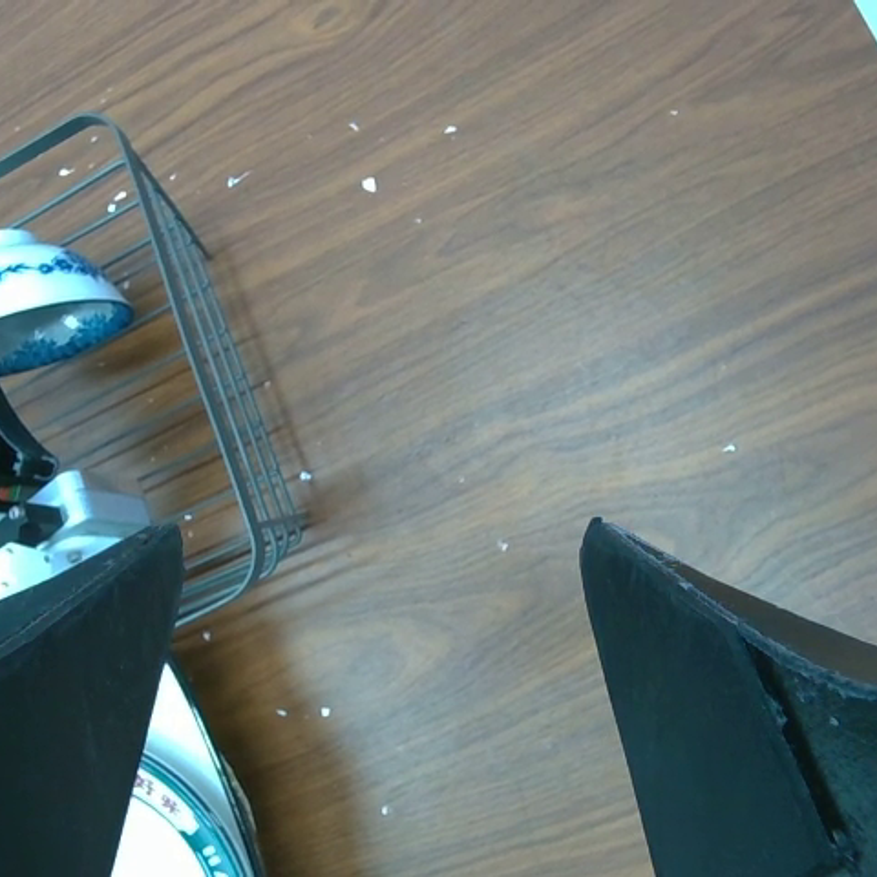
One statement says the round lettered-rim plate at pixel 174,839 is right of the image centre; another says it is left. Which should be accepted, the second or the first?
the second

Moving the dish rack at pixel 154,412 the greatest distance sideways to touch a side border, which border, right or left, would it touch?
right

